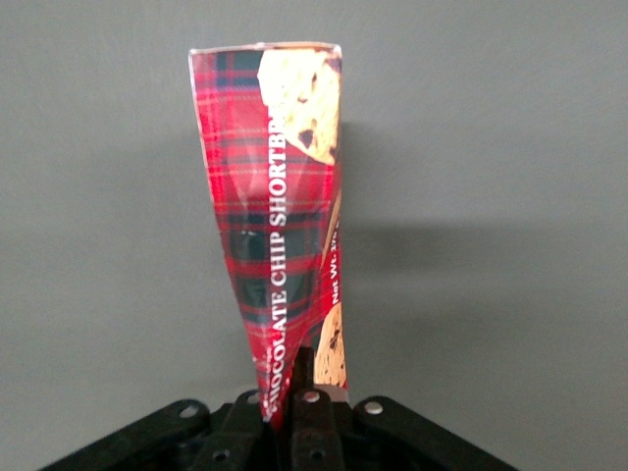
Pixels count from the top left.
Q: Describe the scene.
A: A black gripper at the bottom of the view holds a red tartan package of chocolate chip shortbread upright. The package has white lettering and pictures of cookies on it. Behind it is a plain grey surface with soft shadows.
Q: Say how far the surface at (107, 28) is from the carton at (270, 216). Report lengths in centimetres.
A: 20.6 cm.
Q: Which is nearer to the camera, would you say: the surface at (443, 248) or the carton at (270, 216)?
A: The carton at (270, 216).
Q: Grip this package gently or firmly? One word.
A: Gently
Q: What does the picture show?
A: A robot gripper is holding a red plaid shortbread package against a plain grey background.
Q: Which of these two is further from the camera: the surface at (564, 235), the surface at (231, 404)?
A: The surface at (564, 235).
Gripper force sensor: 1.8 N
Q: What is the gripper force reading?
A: 1.8 N
